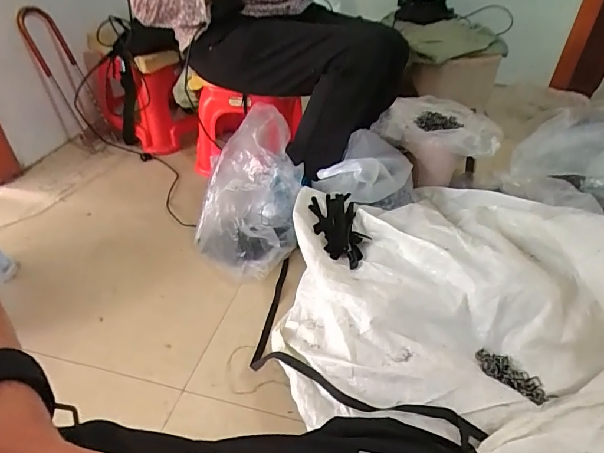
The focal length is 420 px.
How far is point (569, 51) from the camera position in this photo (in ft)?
5.355

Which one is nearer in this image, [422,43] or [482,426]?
[482,426]

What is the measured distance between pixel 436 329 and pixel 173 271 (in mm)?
601

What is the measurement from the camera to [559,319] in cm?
64.1

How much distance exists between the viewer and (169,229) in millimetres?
1089

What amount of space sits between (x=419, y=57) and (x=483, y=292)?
100.8 cm

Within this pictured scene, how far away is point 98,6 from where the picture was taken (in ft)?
4.136

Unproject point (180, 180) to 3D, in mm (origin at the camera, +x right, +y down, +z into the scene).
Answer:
(-350, -133, 1257)

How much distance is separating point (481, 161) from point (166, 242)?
973 mm

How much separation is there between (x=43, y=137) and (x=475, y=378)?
4.299 feet

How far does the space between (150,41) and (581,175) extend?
1.204 m

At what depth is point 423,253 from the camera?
2.399 feet

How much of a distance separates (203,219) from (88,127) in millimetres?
607

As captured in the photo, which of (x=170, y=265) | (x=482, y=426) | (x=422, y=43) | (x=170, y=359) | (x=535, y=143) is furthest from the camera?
(x=422, y=43)

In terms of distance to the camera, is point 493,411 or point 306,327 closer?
point 493,411

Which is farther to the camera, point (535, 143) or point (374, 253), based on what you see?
point (535, 143)

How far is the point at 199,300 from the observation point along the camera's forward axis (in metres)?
0.907

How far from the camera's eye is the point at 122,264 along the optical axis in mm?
1011

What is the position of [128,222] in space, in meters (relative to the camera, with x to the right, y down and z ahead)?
(-0.440, -0.010, 1.119)

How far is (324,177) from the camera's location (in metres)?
0.976

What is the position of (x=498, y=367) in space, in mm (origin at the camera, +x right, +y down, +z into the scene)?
(311, 224, 639)

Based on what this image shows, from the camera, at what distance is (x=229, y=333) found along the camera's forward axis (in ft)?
2.892

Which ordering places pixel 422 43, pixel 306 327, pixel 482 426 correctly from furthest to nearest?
1. pixel 422 43
2. pixel 306 327
3. pixel 482 426
